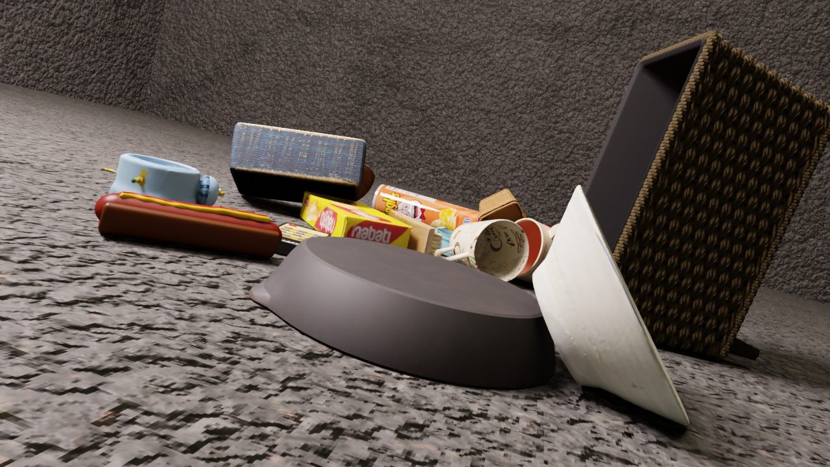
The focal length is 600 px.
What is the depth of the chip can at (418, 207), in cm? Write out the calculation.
Opposite edges: (374, 192), (476, 221)
Actual size across the view: about 20.5 cm
Apparent size = sqrt((476 - 374)^2 + (221 - 192)^2) = 106 px
Distance from the camera = focal length * actual size / apparent size = 600 * 20.5 / 106 = 116.0 cm
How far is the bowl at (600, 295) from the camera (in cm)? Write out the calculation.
Opposite edges: (577, 186), (687, 425)
Actual size across the view: about 18.8 cm
Apparent size = sqrt((687 - 577)^2 + (425 - 186)^2) = 263 px
Distance from the camera = focal length * actual size / apparent size = 600 * 18.8 / 263 = 42.9 cm
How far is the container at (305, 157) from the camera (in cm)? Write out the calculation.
Opposite edges: (230, 156), (363, 173)
Actual size across the view: about 20.2 cm
Apparent size = sqrt((363 - 230)^2 + (173 - 156)^2) = 134 px
Distance from the camera = focal length * actual size / apparent size = 600 * 20.2 / 134 = 90.4 cm
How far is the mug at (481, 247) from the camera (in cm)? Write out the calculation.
Opposite edges: (453, 231), (527, 258)
Actual size across the view: about 10.6 cm
Apparent size = sqrt((527 - 453)^2 + (258 - 231)^2) = 79 px
Distance from the camera = focal length * actual size / apparent size = 600 * 10.6 / 79 = 80.5 cm
